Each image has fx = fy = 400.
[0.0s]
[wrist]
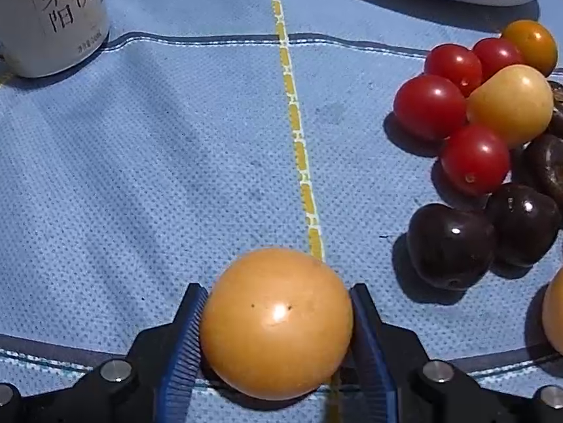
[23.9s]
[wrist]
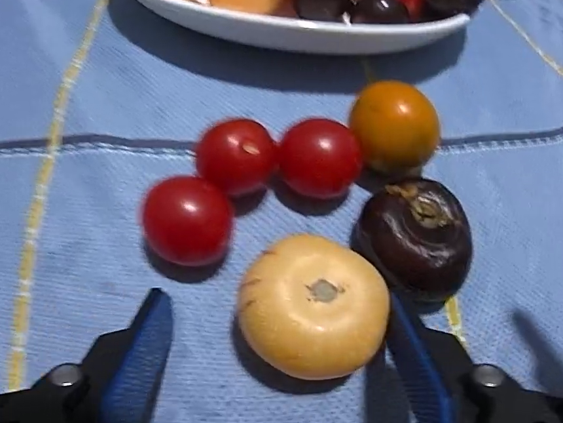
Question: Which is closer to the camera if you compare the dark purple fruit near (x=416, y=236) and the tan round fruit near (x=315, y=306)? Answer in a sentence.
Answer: When the dark purple fruit near (x=416, y=236) and the tan round fruit near (x=315, y=306) are compared by distance to the camera, the closer is the tan round fruit.

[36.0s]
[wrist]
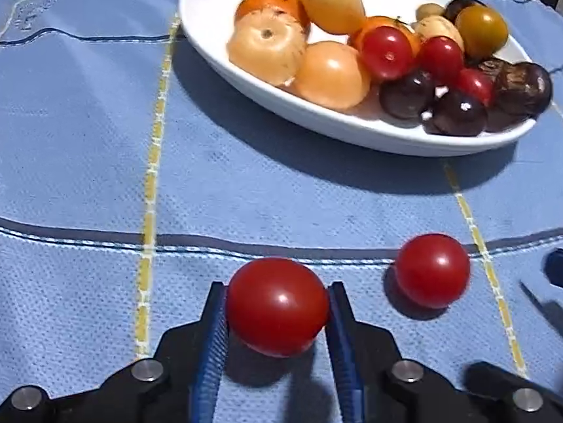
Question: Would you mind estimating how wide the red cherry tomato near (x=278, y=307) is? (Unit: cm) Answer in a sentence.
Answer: The estimated width of the red cherry tomato near (x=278, y=307) is 2.9 cm.

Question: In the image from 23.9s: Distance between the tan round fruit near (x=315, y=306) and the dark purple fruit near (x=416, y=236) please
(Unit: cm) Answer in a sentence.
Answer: The direct distance between the tan round fruit near (x=315, y=306) and the dark purple fruit near (x=416, y=236) works out to 4.7 cm.

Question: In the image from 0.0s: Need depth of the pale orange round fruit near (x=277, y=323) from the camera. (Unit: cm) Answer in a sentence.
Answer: The distance from the camera to the pale orange round fruit near (x=277, y=323) is 9.6 cm.

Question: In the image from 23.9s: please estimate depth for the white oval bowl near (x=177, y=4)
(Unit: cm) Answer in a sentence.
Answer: The white oval bowl near (x=177, y=4) appears at a camera distance of 16.7 cm.

